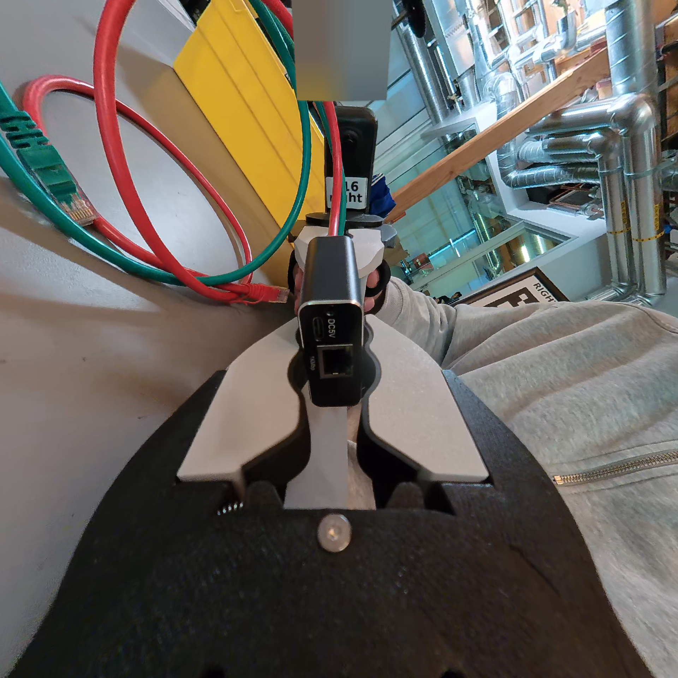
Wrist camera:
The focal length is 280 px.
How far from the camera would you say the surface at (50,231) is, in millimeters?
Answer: 117 mm.
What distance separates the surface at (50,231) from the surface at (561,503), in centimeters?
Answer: 19.1 cm.
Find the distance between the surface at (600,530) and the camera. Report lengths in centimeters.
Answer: 21.2 cm.
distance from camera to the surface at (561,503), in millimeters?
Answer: 58 mm.
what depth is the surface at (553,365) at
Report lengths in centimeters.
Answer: 30.9 cm.
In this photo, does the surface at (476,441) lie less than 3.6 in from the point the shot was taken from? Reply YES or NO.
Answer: YES.
